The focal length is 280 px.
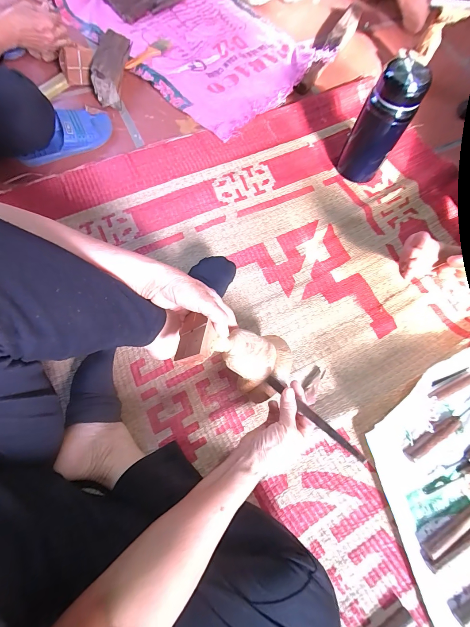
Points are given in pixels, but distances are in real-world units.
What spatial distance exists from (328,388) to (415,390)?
0.497ft

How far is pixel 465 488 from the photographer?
1.483ft

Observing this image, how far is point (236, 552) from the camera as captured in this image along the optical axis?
338 millimetres

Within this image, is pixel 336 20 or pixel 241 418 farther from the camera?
pixel 336 20

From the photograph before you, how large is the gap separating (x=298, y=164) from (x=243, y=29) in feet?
1.713

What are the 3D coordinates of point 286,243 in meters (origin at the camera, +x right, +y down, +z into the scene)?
(0.111, -0.151, 0.608)

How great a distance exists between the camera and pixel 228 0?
860 millimetres

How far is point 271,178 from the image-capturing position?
65.3cm

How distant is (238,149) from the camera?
686 mm

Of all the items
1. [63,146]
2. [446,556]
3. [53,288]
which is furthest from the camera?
[63,146]

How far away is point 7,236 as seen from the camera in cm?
18.7

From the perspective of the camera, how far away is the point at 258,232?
2.020 feet

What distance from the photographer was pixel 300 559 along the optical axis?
1.111 ft

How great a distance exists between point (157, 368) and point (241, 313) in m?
0.185

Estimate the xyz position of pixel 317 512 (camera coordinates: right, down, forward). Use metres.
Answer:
(0.130, 0.313, 0.445)

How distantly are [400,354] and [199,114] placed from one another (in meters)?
0.719

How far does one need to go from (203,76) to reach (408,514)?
1054mm

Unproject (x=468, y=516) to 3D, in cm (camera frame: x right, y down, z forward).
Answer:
(35.9, 31.3, 43.6)

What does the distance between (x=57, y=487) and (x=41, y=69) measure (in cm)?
97.5

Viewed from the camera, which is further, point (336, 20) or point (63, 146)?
point (336, 20)

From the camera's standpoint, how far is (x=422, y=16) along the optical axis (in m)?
0.850

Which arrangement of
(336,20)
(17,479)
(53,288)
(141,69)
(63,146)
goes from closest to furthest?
(53,288) → (17,479) → (63,146) → (141,69) → (336,20)

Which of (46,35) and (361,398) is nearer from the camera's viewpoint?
(361,398)
